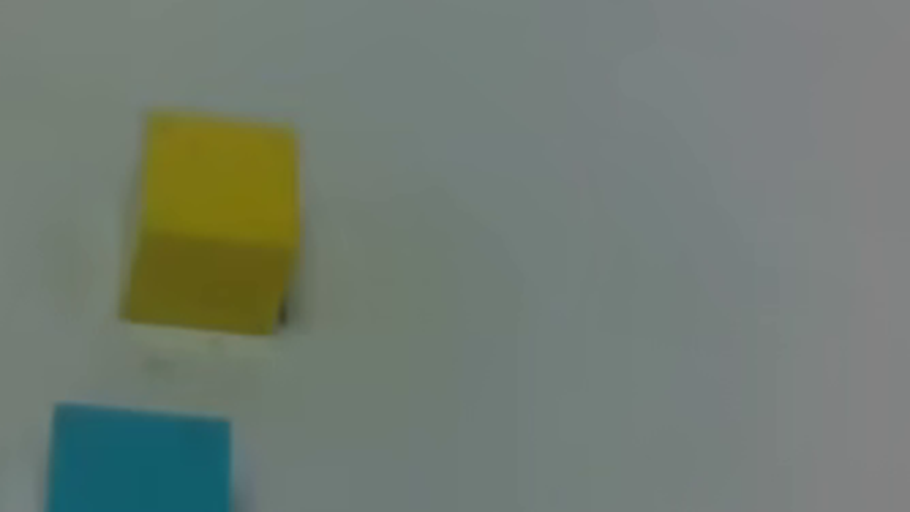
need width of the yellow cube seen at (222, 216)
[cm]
4.0
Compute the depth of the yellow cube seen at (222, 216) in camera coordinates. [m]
0.408
